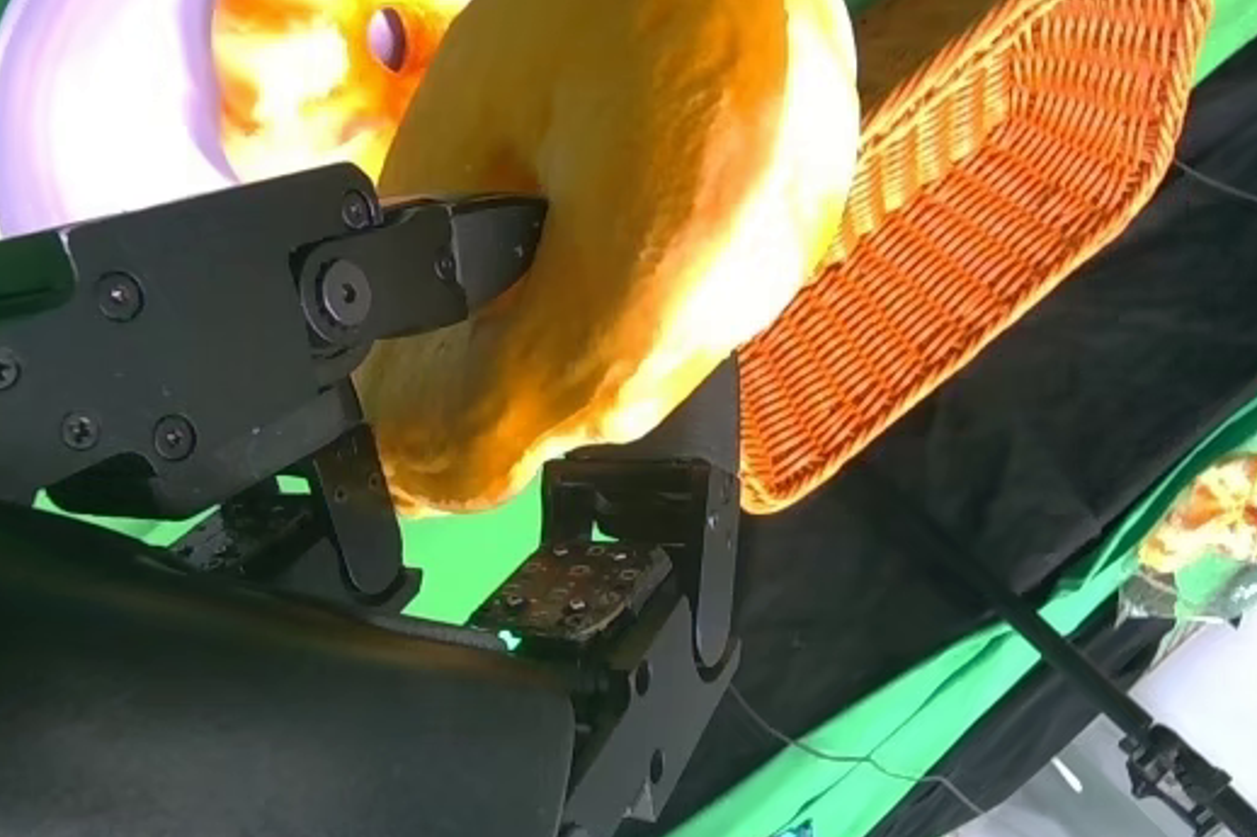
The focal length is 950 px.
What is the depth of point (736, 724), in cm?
85.8
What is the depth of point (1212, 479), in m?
0.883
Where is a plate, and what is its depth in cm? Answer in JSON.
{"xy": [98, 105], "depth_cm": 25.9}
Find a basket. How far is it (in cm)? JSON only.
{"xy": [1030, 61], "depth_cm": 48.1}
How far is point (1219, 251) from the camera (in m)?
0.922
